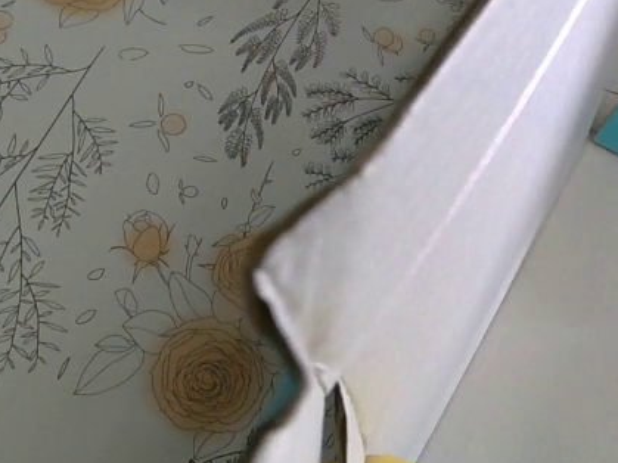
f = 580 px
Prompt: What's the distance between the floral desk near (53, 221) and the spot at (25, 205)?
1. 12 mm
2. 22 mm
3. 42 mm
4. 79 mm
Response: 1. 12 mm

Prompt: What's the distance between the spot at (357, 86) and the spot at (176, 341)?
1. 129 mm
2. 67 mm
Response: 1. 129 mm

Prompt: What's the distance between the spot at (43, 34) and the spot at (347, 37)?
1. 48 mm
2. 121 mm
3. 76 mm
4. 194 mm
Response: 2. 121 mm

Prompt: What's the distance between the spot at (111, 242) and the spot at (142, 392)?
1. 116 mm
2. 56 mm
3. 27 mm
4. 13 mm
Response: 2. 56 mm

